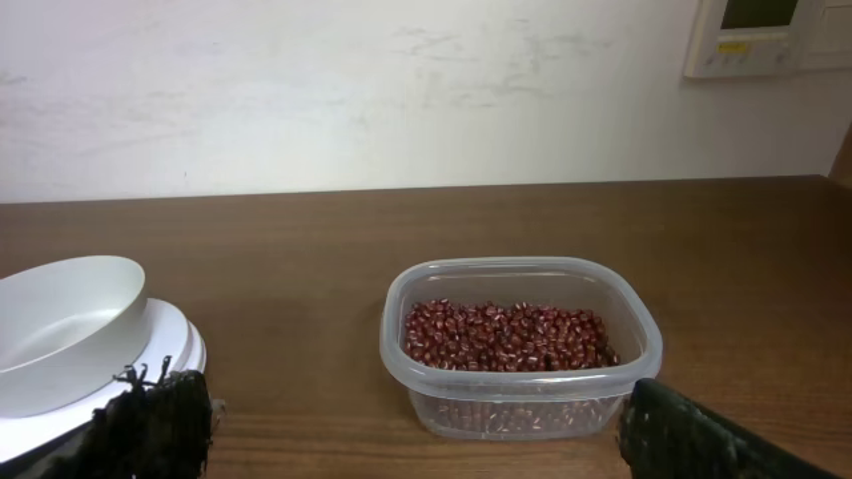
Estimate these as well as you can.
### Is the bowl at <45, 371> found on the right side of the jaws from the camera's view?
no

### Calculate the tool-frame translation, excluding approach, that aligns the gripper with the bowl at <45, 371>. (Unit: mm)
left by 207; down by 93

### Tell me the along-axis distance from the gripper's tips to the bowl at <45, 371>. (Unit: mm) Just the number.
109

